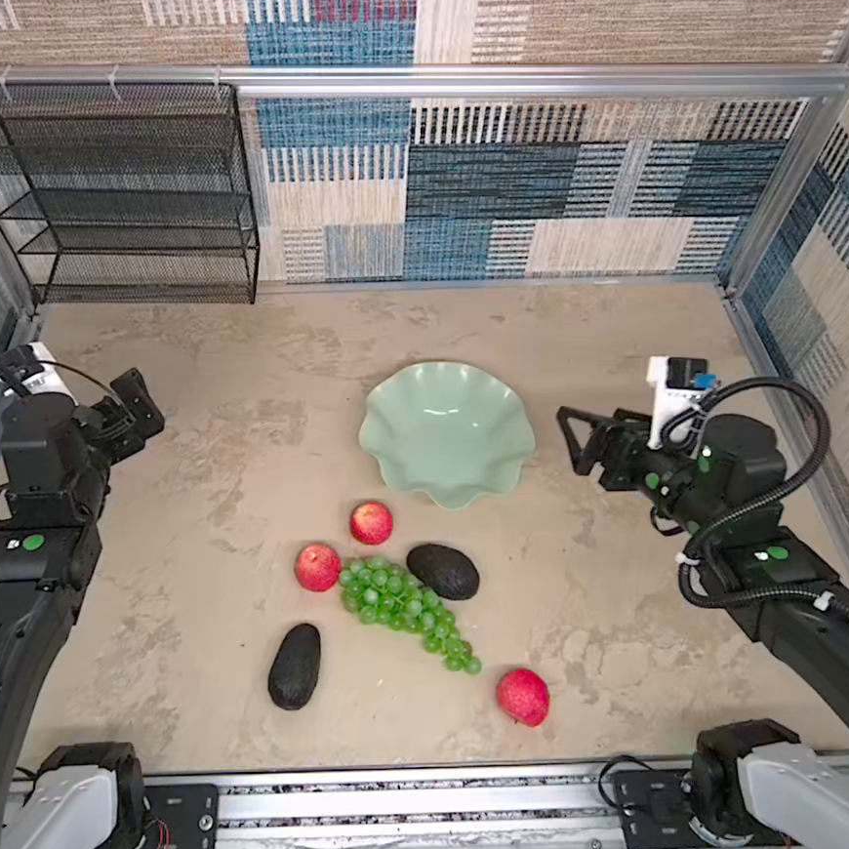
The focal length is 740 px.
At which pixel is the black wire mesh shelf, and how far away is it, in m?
(92, 191), 1.125 m
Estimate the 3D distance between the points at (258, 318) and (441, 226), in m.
0.331
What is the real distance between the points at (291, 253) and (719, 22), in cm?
68.3
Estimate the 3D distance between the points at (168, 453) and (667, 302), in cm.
83.2
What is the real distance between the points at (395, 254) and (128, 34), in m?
0.517
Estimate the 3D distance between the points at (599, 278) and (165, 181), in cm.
73.8
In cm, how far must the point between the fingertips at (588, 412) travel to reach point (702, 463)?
18.9
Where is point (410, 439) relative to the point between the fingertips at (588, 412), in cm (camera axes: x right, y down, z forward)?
-18.2, 5.4, 21.5
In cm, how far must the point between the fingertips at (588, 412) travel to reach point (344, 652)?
39.3
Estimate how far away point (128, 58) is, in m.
0.956
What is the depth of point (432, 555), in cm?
89.0
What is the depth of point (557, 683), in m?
0.838
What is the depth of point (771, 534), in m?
0.640
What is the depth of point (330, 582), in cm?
88.4
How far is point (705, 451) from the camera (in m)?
0.634
